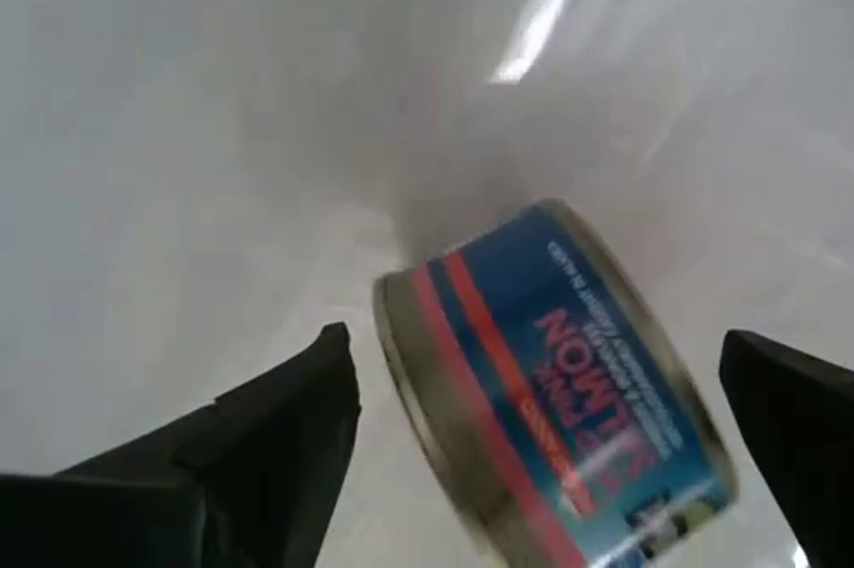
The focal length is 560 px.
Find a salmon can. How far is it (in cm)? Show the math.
Position in the image: (574, 450)
Opposite edges: (429, 462), (671, 344)
Size in the image = √((671 - 429)² + (462 - 344)²) = 269 px
True size ≈ 4.2 cm
Depth = focal length × true size / size in the image = 560 × 4.2 / 269 = 8.7 cm
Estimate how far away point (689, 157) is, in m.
0.156
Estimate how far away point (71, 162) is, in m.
0.134
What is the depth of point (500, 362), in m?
0.086
